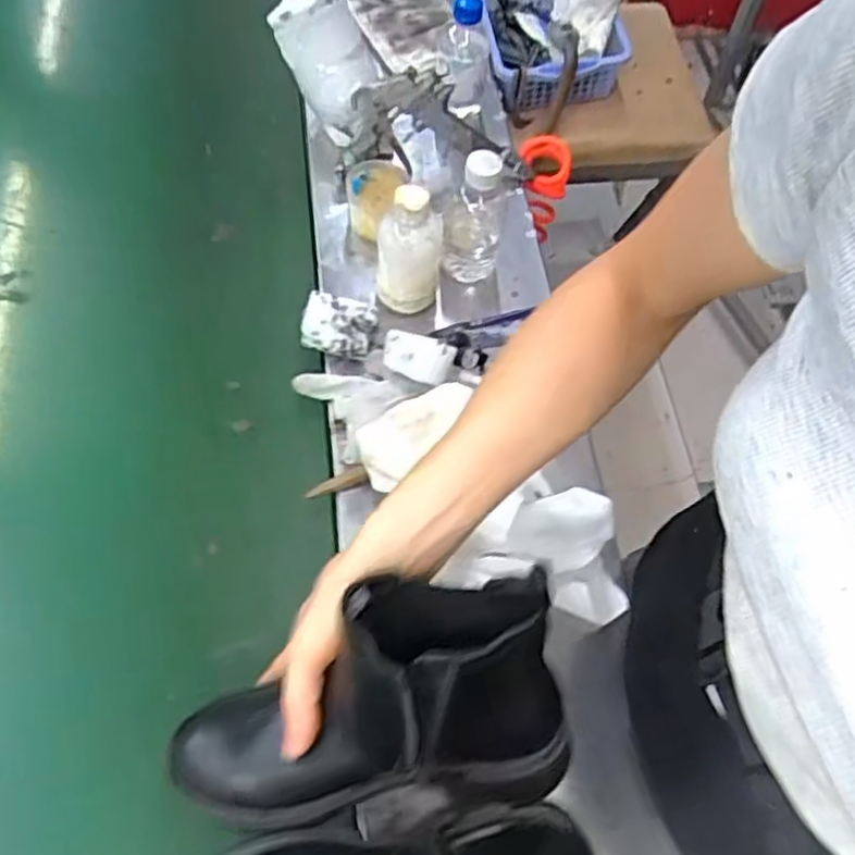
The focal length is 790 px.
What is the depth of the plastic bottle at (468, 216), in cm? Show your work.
Edge pixels: (479, 149), (467, 284)
True span ~ 12.8 cm
Span in pixels = sqrt((479 - 467)**2 + (284 - 149)**2) = 136 px
Depth = focal length * true span / span in pixels = 790 * 12.8 / 136 = 74.4 cm
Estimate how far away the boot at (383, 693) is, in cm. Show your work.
Edge pixels: (168, 749), (563, 710)
True span ~ 22.0 cm
Span in pixels = sqrt((563 - 168)**2 + (749 - 710)**2) = 397 px
Depth = focal length * true span / span in pixels = 790 * 22.0 / 397 = 43.8 cm
